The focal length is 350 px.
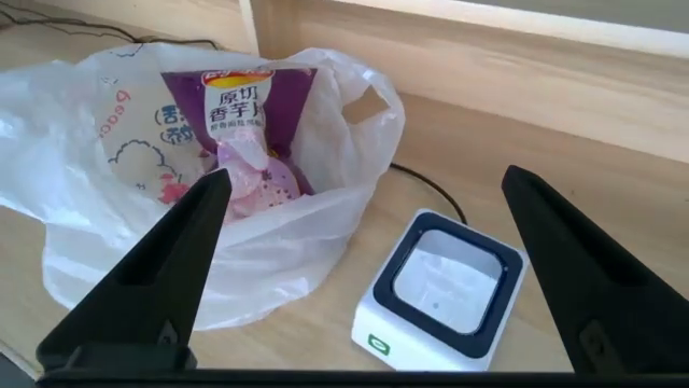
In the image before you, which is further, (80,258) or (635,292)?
(80,258)

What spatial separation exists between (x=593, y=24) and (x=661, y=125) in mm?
208

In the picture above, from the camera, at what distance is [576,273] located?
0.083 m

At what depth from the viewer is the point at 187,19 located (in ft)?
2.112

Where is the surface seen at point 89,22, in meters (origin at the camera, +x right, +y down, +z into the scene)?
(-0.547, -0.372, 0.752)

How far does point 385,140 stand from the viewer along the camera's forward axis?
329 millimetres

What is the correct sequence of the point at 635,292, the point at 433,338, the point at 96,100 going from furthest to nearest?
1. the point at 96,100
2. the point at 433,338
3. the point at 635,292

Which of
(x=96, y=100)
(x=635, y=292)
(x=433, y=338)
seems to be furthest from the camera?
(x=96, y=100)

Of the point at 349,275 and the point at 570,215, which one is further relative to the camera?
the point at 349,275

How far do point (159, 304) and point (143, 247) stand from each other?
1.7cm

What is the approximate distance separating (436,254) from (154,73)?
13.41 inches

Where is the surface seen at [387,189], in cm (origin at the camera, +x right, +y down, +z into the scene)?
(5.1, -0.6, 41.4)

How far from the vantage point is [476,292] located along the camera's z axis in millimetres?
254

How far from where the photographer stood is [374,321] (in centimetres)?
24.1

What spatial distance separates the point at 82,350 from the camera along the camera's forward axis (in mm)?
58

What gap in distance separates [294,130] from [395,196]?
5.37 inches

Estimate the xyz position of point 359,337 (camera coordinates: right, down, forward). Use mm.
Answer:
(12, 110, 270)

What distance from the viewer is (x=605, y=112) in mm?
418

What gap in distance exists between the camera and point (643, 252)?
36.0 centimetres

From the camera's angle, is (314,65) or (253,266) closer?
(253,266)

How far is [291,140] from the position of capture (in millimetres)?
392

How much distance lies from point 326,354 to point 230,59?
1.047 feet

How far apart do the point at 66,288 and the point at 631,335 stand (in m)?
0.366
